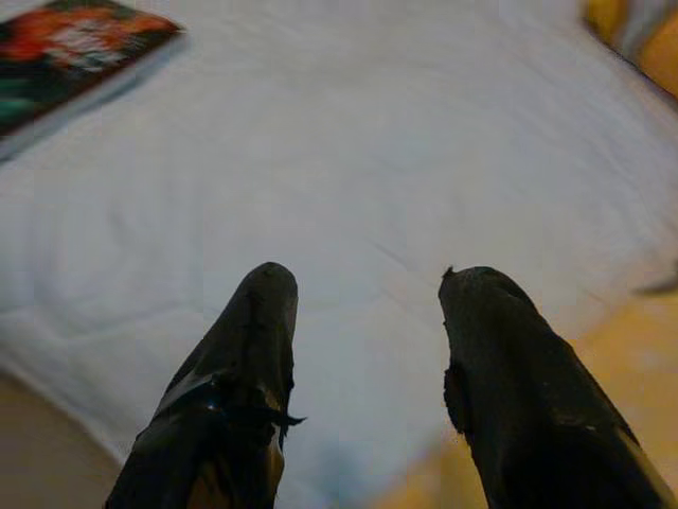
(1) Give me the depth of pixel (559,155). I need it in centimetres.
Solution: 30.0 centimetres
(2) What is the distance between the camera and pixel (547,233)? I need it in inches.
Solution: 10.2 inches
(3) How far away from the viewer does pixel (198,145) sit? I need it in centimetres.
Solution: 30.3 centimetres
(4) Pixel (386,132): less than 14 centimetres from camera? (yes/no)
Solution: no
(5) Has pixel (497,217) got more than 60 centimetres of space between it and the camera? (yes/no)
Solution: no
